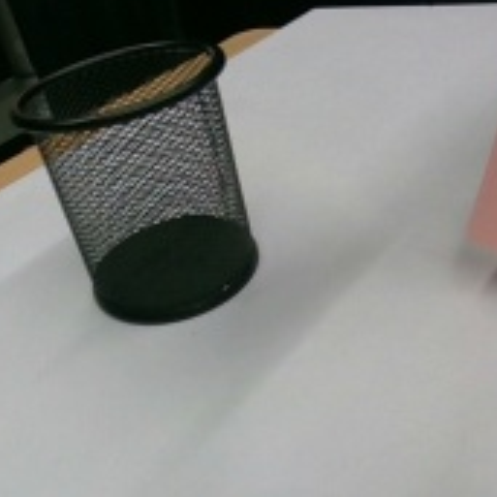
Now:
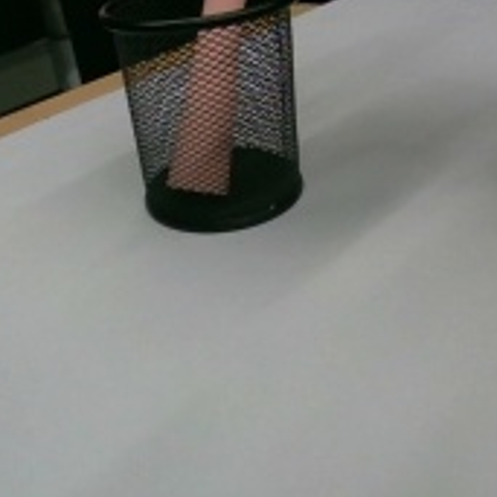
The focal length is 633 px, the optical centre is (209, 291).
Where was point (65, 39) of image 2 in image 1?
[32, 76]
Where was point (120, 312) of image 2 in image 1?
[69, 428]
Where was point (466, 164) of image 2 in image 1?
[430, 209]
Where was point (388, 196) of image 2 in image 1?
[349, 256]
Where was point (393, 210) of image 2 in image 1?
[356, 274]
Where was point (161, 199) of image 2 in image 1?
[109, 289]
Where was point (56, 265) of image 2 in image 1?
[3, 373]
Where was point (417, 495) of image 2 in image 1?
out of view
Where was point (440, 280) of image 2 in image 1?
[409, 359]
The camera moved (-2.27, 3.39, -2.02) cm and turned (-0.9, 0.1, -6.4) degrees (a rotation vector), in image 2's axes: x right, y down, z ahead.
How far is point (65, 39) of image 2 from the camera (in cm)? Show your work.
Same point in image 1: (32, 76)
Lens distortion: small
Corrected for the turn = (32, 76) rotated by (0.9, -0.1, 6.4) degrees = (56, 46)
Disparity in x = 56 − 65 = -9 px, too small to triangulate
Depth by eye ≈ 176.5 cm
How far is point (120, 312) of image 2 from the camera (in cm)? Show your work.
Same point in image 1: (69, 428)
Lens distortion: small
Corrected for the turn = (69, 428) rotated by (0.9, -0.1, 6.4) degrees = (54, 401)
Disparity in y = 401 − 312 = 89 px
Pixels from centre = 401 − 291 = 110 px
Depth = (focal length × move down − pixels from centre × move ahead) ÷ disparity = (633 × 3.39 − 110 × (-2.02)) ÷ 89 = (2145.87 − (-222.2)) ÷ 89 = 2368.07 ÷ 89 = 26.6 cm
